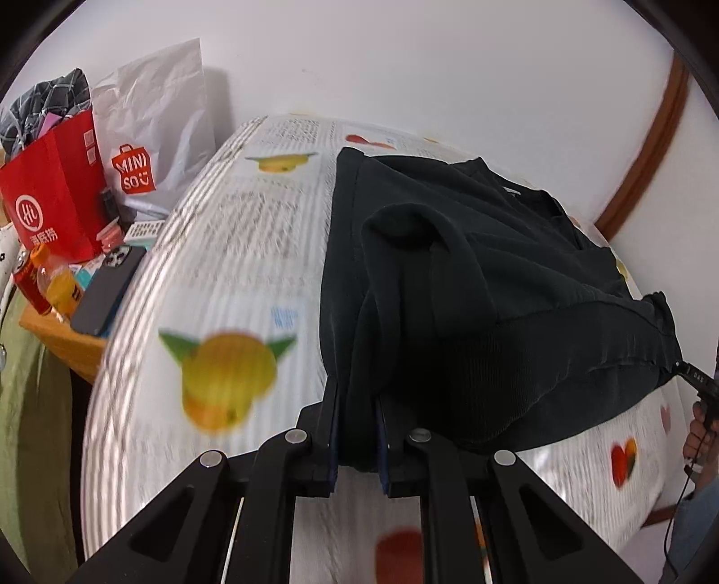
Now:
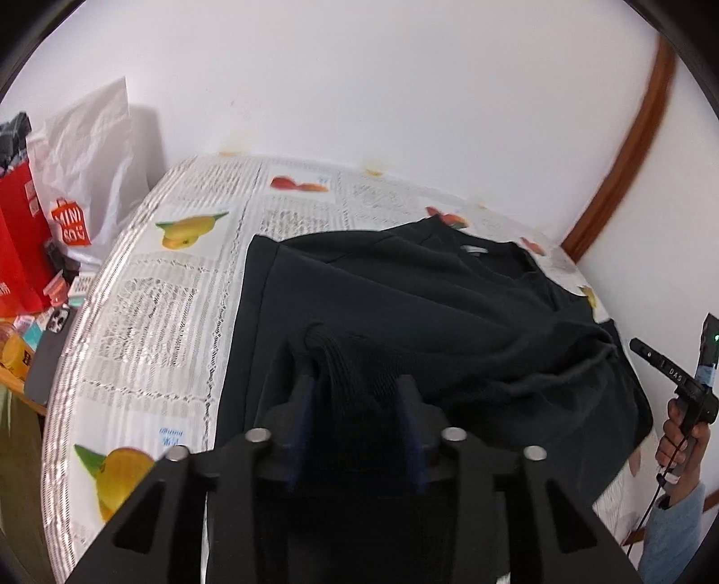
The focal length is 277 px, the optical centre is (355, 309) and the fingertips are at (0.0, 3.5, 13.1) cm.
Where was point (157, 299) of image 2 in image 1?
[261, 208]
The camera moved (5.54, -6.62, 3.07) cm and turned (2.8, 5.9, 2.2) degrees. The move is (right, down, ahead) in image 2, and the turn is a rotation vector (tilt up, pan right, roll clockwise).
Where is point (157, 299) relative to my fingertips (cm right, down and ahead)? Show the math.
In image 1: (261, 208)
Lens distortion: too large to triangulate
Depth by eye ≈ 18.6 cm
Right of the camera ≈ -16.3 cm
Down from the camera ≈ -0.8 cm
Offset = (right, down, depth) - fingertips = (-16.3, -0.8, 18.6) - (0.0, 3.5, 13.1) = (-16.3, -4.3, 5.5) cm
Would the fingertips close on that exact spot? no
